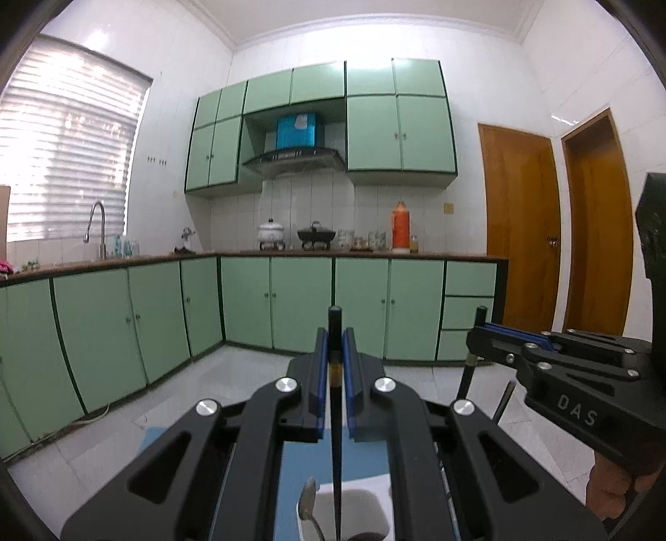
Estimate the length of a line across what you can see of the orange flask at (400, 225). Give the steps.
Physical span ≈ 33.9 cm
Edge pixels: (400, 201), (400, 251)
Span in the image = 251 - 201 = 50 px
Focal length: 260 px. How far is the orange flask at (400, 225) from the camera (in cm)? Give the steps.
Distance = focal length · physical span / span in the image = 260 · 33.9 / 50 = 176.3 cm
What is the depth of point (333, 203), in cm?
219.1
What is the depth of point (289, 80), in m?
1.70
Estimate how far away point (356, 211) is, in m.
2.16
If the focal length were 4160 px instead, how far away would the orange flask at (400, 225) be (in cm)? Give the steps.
Distance = focal length · physical span / span in the image = 4160 · 33.9 / 50 = 2820.5 cm
